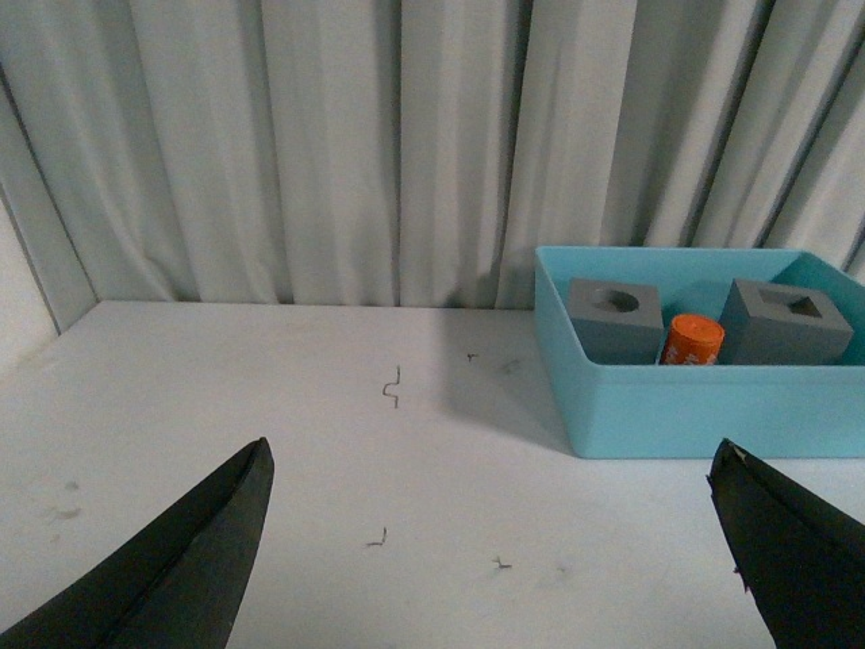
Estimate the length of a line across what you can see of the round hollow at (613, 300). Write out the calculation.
True span ≈ 4.6 cm
Endpoints: (591, 300), (638, 300)
Span in the image = 638 - 591 = 47 px
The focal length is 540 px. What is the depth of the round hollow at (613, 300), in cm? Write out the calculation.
Depth = focal length * true span / span in the image = 540 * 4.6 / 47 = 52.9 cm
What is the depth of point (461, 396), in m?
0.534
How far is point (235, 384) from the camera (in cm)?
54.6
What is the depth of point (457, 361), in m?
0.585
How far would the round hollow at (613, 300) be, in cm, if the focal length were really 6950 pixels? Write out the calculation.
Depth = focal length * true span / span in the image = 6950 * 4.6 / 47 = 680.2 cm
